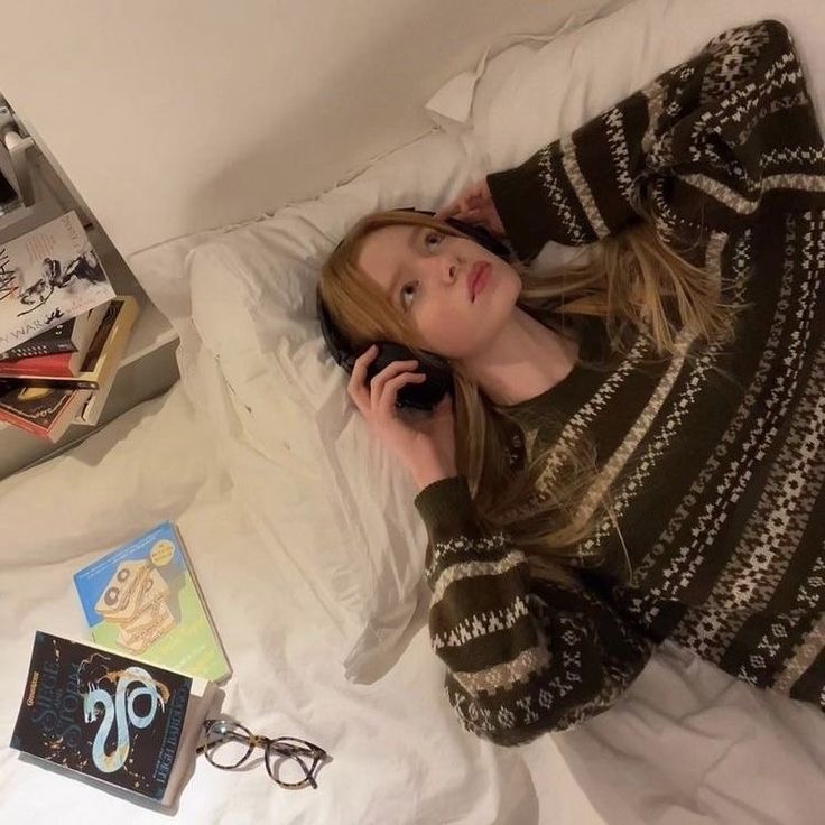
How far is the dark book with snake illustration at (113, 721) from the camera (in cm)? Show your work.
Endpoints: (21, 696), (194, 754)
True span ≈ 23.8 cm
Span in the image = √((194 - 21)² + (754 - 696)²) = 182 px
Focal length ≈ 850 px
Depth = focal length × true span / span in the image = 850 × 23.8 / 182 = 111.2 cm
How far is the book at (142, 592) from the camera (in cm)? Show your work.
Endpoints: (161, 524), (221, 683)
True span ≈ 24.4 cm
Span in the image = √((221 - 161)² + (683 - 524)²) = 170 px
Depth = focal length × true span / span in the image = 850 × 24.4 / 170 = 122.0 cm
